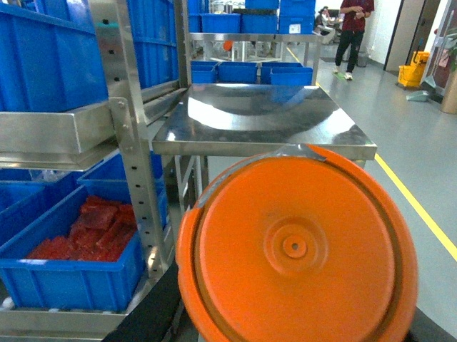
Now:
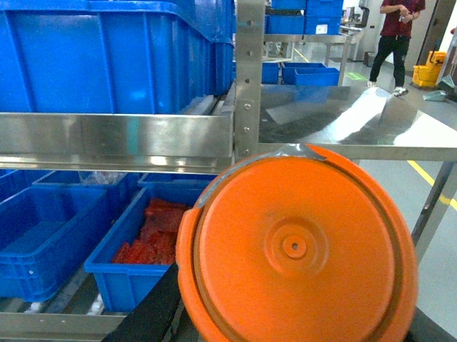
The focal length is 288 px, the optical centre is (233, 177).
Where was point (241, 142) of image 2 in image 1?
[123, 140]
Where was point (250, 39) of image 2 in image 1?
[108, 39]
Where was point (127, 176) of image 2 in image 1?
[71, 174]
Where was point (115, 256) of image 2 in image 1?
[31, 252]
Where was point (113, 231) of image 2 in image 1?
[30, 228]
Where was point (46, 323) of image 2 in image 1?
out of view
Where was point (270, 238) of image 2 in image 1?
moved
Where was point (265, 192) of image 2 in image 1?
moved
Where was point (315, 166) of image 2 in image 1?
moved
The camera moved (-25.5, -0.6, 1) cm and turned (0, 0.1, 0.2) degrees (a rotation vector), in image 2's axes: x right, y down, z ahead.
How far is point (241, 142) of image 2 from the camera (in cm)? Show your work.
Same point in image 1: (123, 140)
Lens distortion: small
With the camera's turn undone = (123, 140) rotated by (0, -0.1, -0.2) degrees = (122, 140)
Shift in x = 122 - 241 = -119 px
Pixels from centre = 122 - 233 = -111 px
Depth = (focal length × move right - pixels from centre × move ahead) / shift = (288 × (-25.5) - (-111) × 1) / (-119) = (-7344 - (-111)) / (-119) = -7233 / (-119) = 60.8 cm
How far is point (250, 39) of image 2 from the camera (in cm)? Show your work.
Same point in image 1: (108, 39)
Lens distortion: small
With the camera's turn undone = (108, 39) rotated by (0, -0.1, -0.2) degrees = (107, 39)
Shift in x = 107 - 250 = -143 px
Pixels from centre = 107 - 233 = -126 px
Depth = (focal length × move right - pixels from centre × move ahead) / shift = (288 × (-25.5) - (-126) × 1) / (-143) = (-7344 - (-126)) / (-143) = -7218 / (-143) = 50.5 cm
